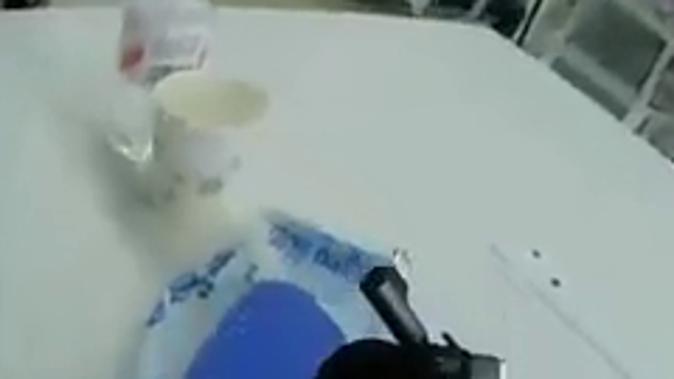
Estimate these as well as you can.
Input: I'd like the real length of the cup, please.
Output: about 7.9 centimeters
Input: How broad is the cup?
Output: about 5.3 centimeters
